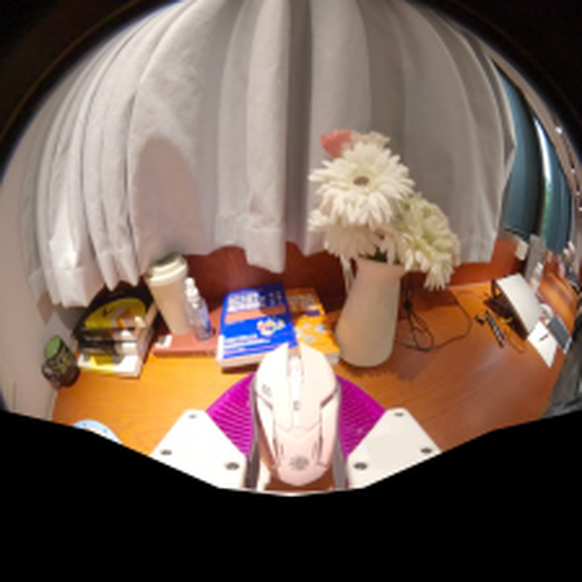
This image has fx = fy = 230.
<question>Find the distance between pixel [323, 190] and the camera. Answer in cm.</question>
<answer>23.7 cm.</answer>
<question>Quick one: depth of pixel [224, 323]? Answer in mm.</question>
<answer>447 mm, roughly.</answer>
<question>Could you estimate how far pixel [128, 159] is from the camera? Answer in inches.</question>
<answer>Roughly 8.6 in.</answer>
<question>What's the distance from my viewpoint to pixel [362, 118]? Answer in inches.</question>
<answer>11.3 in, roughly.</answer>
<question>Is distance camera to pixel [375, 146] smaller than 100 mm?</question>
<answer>No</answer>
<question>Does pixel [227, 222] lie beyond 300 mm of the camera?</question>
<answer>Yes</answer>
